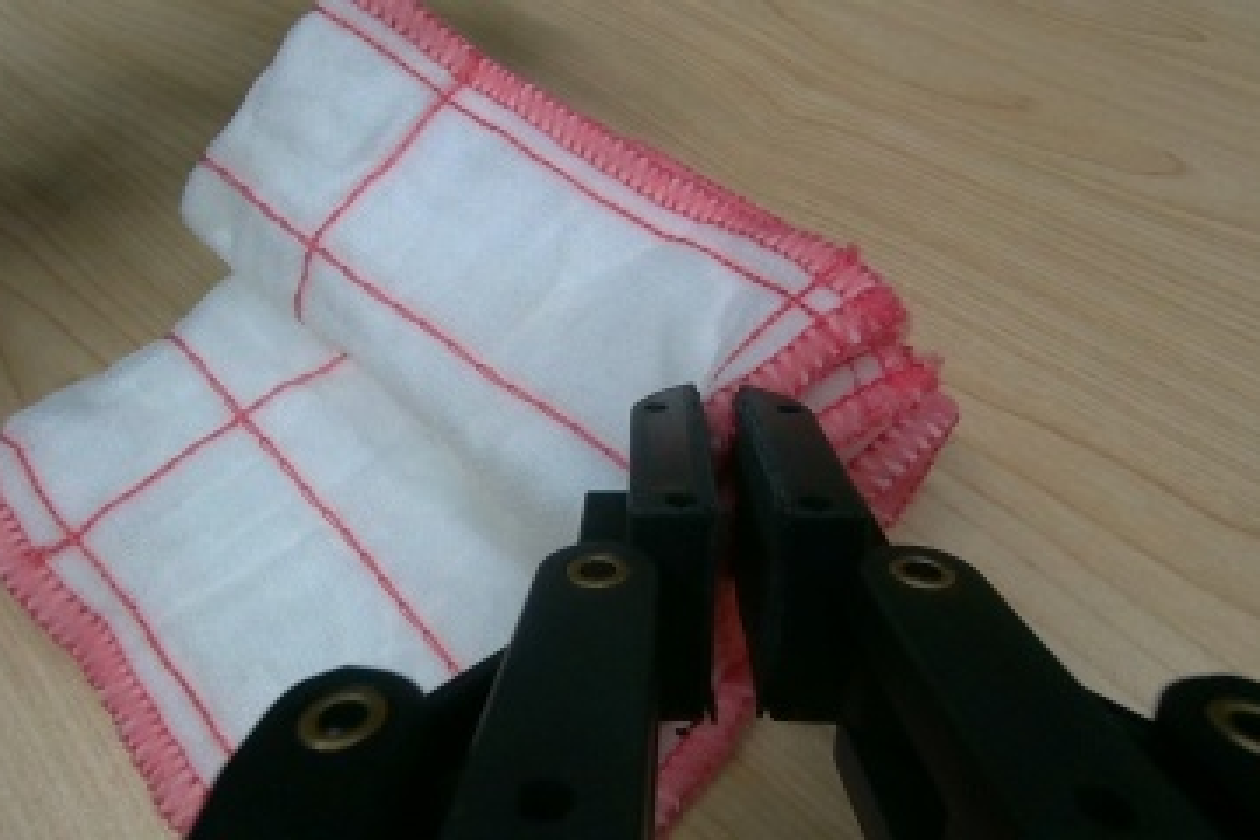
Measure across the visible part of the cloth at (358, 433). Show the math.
True span ≈ 13.3 cm
Endpoints: (61, 642), (715, 185)
Span in the image = √((715 − 61)² + (642 − 185)²) = 798 px
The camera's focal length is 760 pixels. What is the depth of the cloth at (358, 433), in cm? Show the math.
Distance from the camera = focal length × true span / span in the image = 760 × 13.3 / 798 = 12.7 cm
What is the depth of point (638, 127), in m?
0.21
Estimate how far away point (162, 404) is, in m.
0.14
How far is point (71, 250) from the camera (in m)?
0.19
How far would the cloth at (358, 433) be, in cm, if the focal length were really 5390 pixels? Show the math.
Distance from the camera = focal length × true span / span in the image = 5390 × 13.3 / 798 = 89.8 cm
